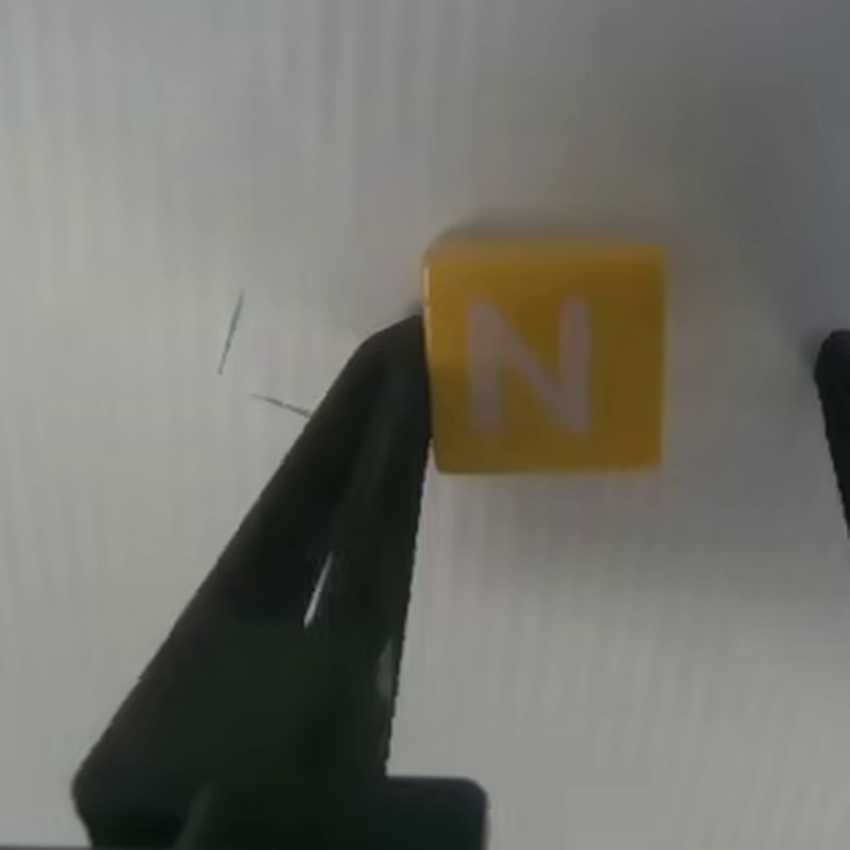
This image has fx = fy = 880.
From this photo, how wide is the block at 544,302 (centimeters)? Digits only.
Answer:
3.1
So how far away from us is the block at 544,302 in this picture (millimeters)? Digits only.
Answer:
115
